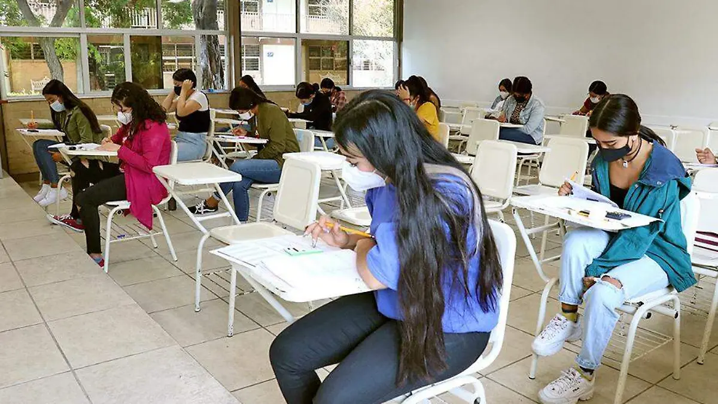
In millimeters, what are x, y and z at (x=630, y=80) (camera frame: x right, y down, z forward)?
(3513, -1573, 7922)

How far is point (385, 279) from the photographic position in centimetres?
147

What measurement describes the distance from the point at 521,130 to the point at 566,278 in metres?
4.47

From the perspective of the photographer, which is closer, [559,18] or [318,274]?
[318,274]

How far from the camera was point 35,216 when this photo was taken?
4949 millimetres

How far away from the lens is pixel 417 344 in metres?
1.49

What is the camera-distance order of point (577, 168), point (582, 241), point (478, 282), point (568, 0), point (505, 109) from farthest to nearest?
point (568, 0), point (505, 109), point (577, 168), point (582, 241), point (478, 282)

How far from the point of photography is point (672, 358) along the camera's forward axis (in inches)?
112

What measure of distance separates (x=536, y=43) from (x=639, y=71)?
167 centimetres

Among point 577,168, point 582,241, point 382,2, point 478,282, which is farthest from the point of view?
point 382,2

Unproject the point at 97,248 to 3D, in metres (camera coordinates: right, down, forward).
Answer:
(-1.70, 0.30, 3.99)

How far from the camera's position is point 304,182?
2.99 m

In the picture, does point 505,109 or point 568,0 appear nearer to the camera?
point 505,109

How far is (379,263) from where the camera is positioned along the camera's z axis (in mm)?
1462

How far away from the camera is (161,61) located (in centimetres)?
872

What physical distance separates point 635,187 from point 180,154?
157 inches

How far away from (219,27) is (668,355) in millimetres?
8024

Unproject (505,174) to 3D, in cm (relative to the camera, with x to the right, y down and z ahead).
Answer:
(93, -18, 391)

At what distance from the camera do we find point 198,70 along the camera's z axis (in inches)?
360

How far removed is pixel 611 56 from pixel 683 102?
116 cm

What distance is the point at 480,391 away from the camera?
1.73 m

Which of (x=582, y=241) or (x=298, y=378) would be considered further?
(x=582, y=241)

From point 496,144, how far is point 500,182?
26 cm
